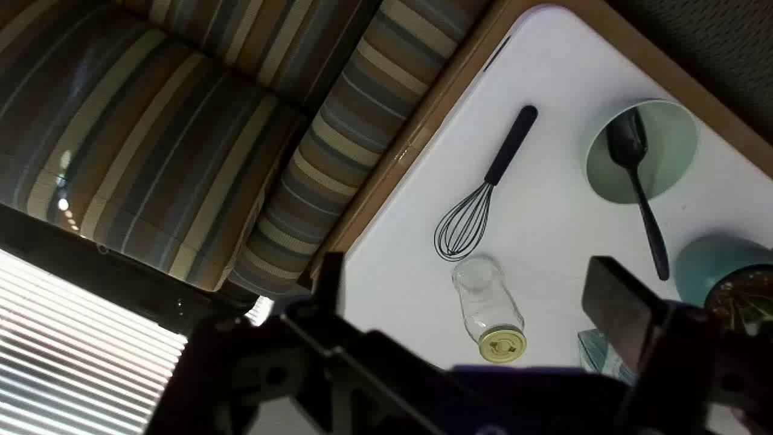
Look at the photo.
Which sits in front relative to the camera, the half-hidden tissue box seen at (594, 351) or the striped armchair seen at (180, 139)?
Answer:
striped armchair
Ranking the gold lid seen at (503, 344) and the white tray seen at (395, 296) by distance from the camera, which comes out farther?
Answer:
white tray
Compute the depth of the whisk seen at (465, 211) in camera coordinates. I need it in millimeters.
Answer:
717
The jar seen at (485, 299) width (millimeters)?
Answer:
82
